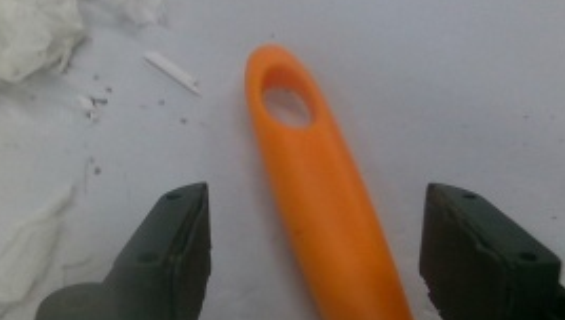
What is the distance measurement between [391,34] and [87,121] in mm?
112

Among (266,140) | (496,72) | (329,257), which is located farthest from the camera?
(496,72)

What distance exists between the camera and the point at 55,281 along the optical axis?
117 mm

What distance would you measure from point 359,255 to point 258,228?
44mm

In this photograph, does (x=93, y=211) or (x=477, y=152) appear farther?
(x=477, y=152)

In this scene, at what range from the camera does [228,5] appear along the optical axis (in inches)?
7.01

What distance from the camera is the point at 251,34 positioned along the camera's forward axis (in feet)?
0.560

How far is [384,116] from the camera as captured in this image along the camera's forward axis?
15.4cm

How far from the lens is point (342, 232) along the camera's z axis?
0.309ft

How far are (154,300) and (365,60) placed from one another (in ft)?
0.410

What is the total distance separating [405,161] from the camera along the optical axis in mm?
145

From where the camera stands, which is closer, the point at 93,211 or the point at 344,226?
the point at 344,226

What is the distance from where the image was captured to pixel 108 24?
0.553 feet

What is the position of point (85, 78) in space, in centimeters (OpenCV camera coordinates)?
(-6.6, -2.7, 15.4)

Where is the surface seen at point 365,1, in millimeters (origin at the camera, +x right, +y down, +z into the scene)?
(33, -62, 185)

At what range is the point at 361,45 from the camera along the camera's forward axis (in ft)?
0.563

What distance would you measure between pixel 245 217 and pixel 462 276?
0.220 feet

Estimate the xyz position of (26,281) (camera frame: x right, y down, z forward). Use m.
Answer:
(-0.067, 0.032, 0.116)

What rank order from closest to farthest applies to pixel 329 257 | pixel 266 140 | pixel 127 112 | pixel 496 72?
pixel 329 257 → pixel 266 140 → pixel 127 112 → pixel 496 72

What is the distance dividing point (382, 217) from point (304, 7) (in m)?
0.091

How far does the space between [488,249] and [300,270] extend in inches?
2.39

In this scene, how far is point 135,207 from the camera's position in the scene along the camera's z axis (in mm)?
130

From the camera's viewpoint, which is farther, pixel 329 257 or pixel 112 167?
pixel 112 167
